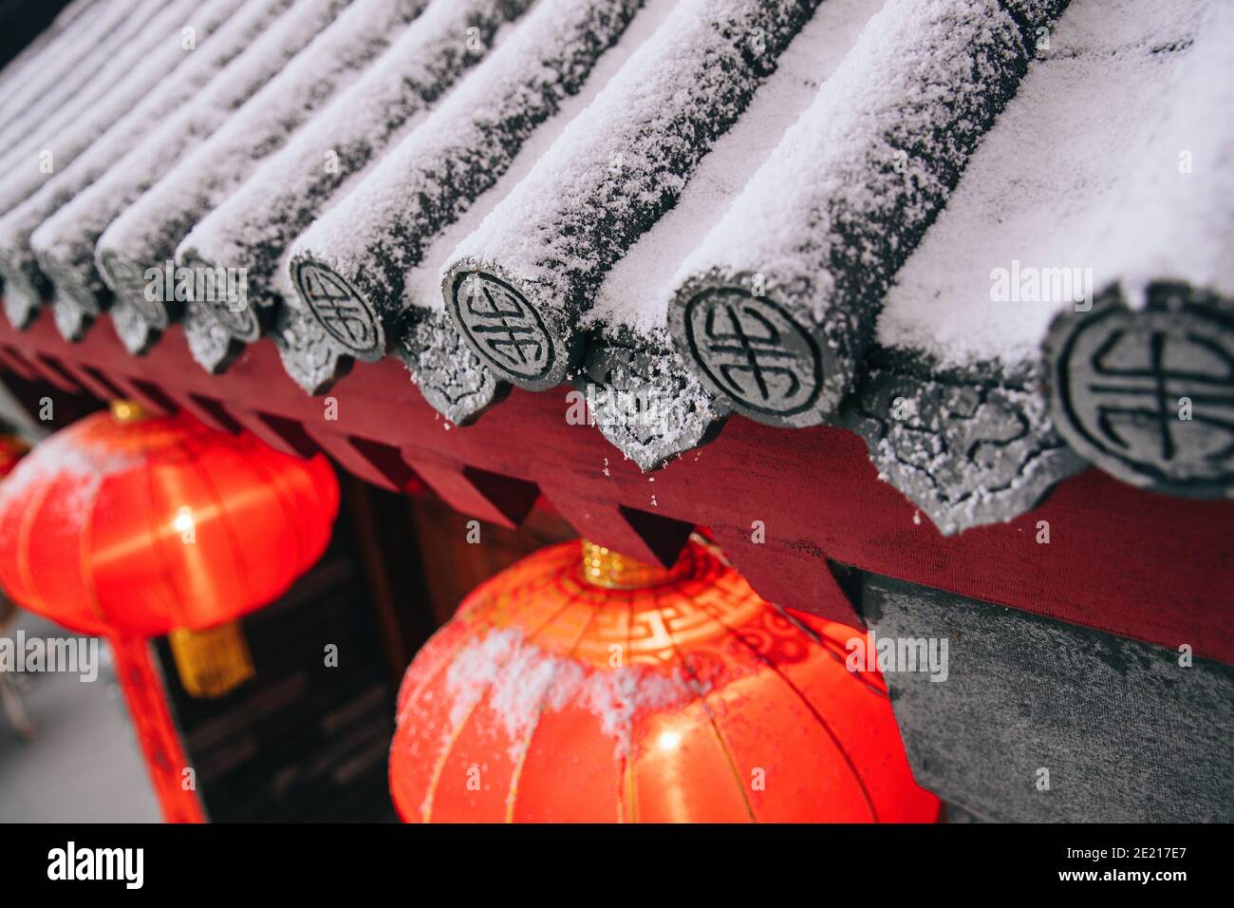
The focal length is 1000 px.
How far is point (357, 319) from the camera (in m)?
0.637
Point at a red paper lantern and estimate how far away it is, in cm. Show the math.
Position in the image: (642, 705)
Edges: (401, 690), (893, 723)
Apparent size = √((893 - 401)² + (723 - 690)²) = 493 px
Real size ≈ 40.2 cm
Distance from the camera = focal length · real size / apparent size = 1000 · 40.2 / 493 = 81.5 cm
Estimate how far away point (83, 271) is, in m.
0.879
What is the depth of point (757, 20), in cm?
61.5
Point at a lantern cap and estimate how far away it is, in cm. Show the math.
Position in the image: (618, 568)
Edges: (583, 559), (671, 578)
Apparent size = √((671 - 583)² + (578 - 559)²) = 90 px
Real size ≈ 8.2 cm
Distance from the camera = focal length · real size / apparent size = 1000 · 8.2 / 90 = 91.1 cm
